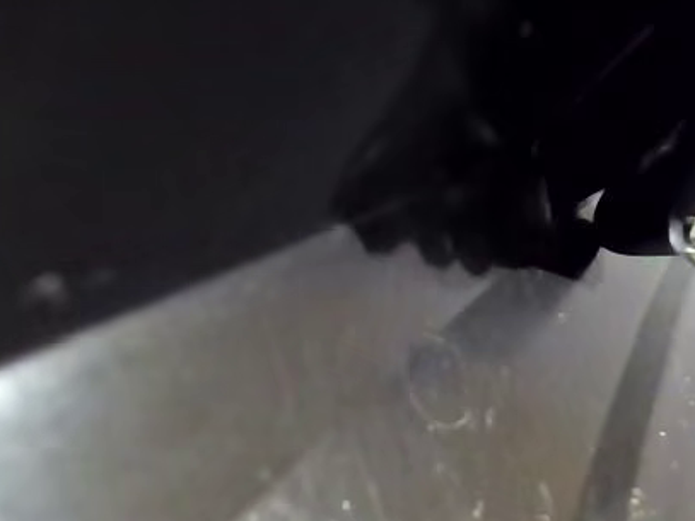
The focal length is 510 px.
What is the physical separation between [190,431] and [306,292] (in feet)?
0.082

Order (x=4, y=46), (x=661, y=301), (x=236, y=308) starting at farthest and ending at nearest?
(x=661, y=301)
(x=236, y=308)
(x=4, y=46)

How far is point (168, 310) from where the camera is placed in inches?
2.73

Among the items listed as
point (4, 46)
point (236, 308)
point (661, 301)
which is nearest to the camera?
point (4, 46)

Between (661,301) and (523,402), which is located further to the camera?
(661,301)

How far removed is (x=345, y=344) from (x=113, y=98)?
41mm

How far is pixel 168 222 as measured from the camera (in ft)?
0.213

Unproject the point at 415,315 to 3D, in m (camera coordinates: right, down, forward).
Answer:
(0.011, 0.009, 0.084)

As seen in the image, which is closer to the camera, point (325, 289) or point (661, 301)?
point (325, 289)

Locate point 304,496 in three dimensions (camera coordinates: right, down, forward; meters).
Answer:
(-0.005, 0.029, 0.063)

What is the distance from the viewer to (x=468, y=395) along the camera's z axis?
8.0 cm

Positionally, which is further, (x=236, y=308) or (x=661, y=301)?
(x=661, y=301)

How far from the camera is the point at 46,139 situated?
53 mm

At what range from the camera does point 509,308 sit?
0.094m

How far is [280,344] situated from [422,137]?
39 millimetres

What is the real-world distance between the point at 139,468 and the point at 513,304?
66 mm

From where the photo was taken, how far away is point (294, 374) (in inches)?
2.79

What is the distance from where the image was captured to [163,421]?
0.204 ft

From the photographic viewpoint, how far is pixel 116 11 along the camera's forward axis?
5.0 centimetres

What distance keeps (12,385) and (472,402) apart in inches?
2.32

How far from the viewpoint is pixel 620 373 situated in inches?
3.83

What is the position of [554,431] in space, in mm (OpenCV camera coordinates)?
(35, 29, 83)

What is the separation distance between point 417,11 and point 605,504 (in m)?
0.080
